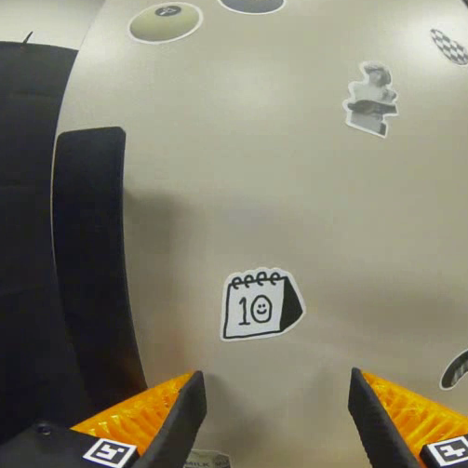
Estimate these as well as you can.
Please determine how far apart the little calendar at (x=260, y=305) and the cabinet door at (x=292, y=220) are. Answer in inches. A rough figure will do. 2
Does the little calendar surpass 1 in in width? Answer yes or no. Yes.
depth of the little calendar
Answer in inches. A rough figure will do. 6
